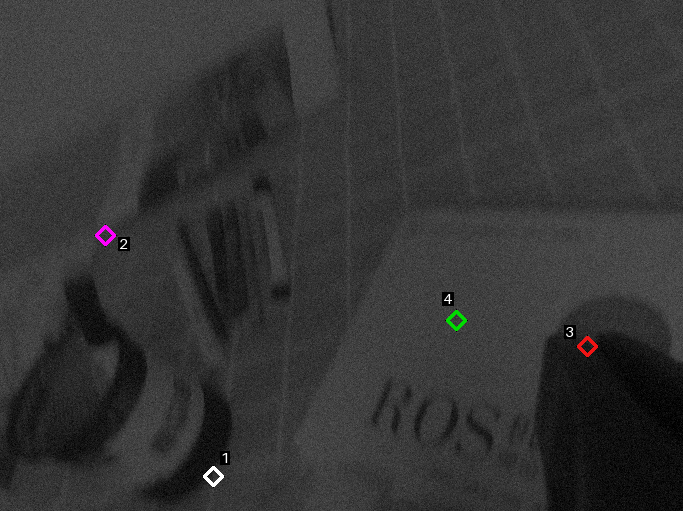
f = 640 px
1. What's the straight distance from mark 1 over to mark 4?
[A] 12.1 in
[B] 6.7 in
B
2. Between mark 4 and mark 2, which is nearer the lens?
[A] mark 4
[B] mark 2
A
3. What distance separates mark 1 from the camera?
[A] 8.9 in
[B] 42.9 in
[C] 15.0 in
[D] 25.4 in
C
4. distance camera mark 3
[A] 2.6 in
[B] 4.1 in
B
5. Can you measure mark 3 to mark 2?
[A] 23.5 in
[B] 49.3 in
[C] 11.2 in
A
